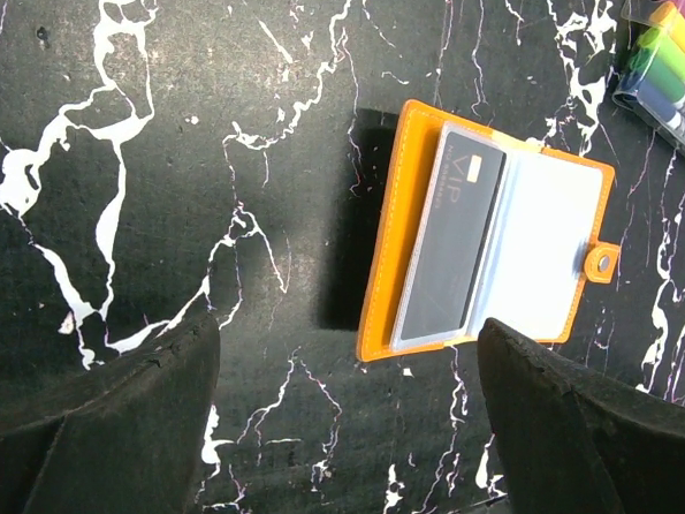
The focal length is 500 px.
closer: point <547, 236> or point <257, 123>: point <257, 123>
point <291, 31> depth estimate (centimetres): 18.4
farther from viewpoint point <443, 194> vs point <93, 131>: point <443, 194>
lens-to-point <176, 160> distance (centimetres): 17.6
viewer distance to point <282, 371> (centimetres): 21.4
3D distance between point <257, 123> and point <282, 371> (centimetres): 10.3
